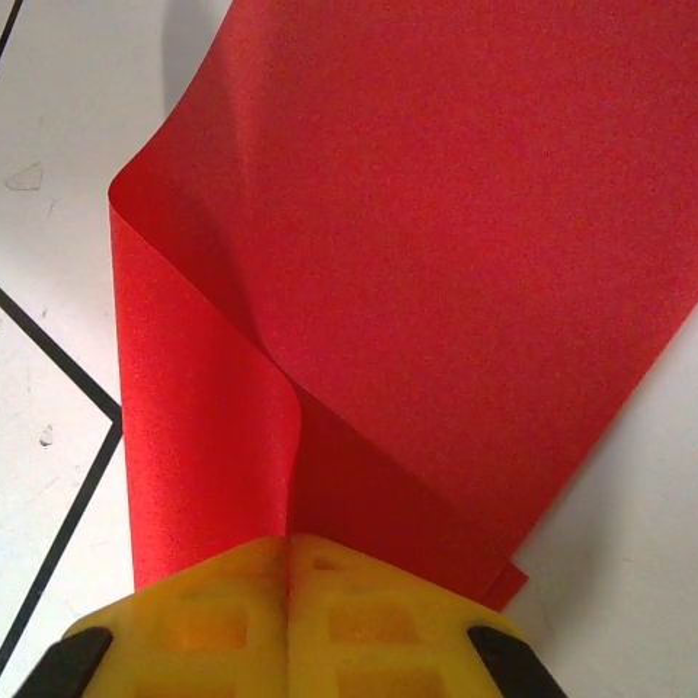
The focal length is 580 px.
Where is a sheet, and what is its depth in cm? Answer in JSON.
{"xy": [434, 262], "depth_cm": 8.8}
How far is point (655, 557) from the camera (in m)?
0.070
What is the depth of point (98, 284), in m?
0.128
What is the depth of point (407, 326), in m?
0.089
